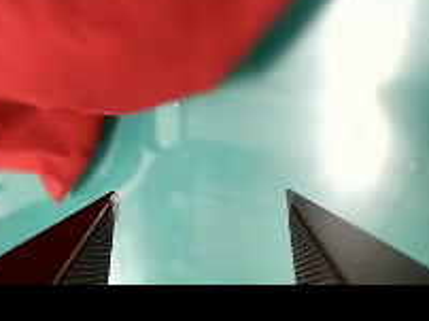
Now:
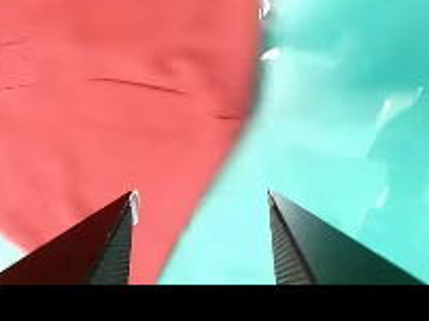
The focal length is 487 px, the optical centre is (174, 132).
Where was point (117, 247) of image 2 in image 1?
on the gripper
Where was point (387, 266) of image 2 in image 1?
on the gripper
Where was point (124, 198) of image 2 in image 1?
on the gripper
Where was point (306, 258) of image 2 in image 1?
on the gripper
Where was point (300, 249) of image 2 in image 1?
on the gripper
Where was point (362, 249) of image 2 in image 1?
on the gripper
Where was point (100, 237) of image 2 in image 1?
on the gripper
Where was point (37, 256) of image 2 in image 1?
on the gripper
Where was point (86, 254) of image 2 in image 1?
on the gripper
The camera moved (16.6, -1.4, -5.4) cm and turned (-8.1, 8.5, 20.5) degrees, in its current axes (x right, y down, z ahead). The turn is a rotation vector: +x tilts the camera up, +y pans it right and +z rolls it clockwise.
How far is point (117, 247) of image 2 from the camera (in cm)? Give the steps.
Match in image 1: it moves with the camera, so can't triangulate
Estimated depth ≈ 13.9 cm
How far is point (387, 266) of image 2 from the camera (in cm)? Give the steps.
Match in image 1: it moves with the camera, so can't triangulate
Estimated depth ≈ 11.3 cm
